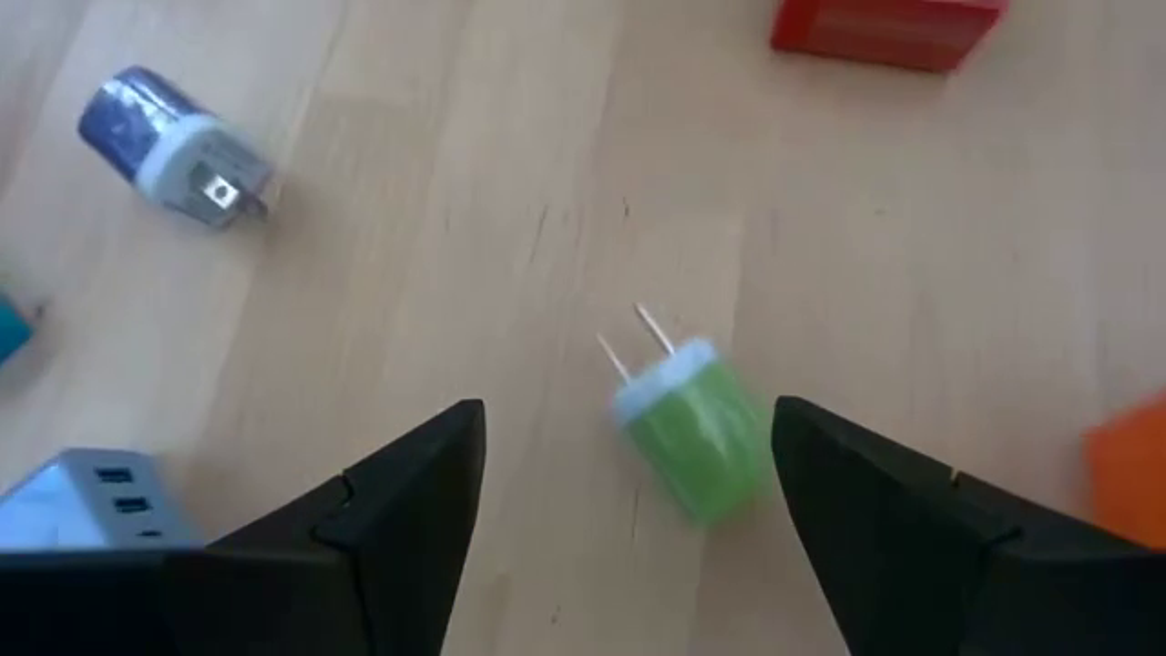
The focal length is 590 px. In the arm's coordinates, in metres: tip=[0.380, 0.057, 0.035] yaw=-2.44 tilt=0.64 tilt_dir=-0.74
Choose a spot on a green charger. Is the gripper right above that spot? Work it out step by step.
Green charger: at (685, 412)
Spot straight below the gripper: (638, 435)
Gap right in the image ≈ 0.010 m
Gap up in the image ≈ 0.004 m
Image right, in the arm's axes = (cos(yaw), sin(yaw)) = (cos(-2.44), sin(-2.44)) = (-0.764, -0.645)
Image up, in the arm's axes = (-sin(yaw), cos(yaw)) = (0.645, -0.764)
Move = gap right × image right + gap up × image up = 0.010 × (-0.764, -0.645) + 0.004 × (0.645, -0.764) = (-0.005, -0.010) m
Target = tip + move = (0.380, 0.057) + (-0.005, -0.010) = (0.375, 0.047) m
Length of the move = √((-0.005)² + (-0.010)²) = 0.011 m
Lined up (within 0.02 m)? 0.011 < 0.02, so yes
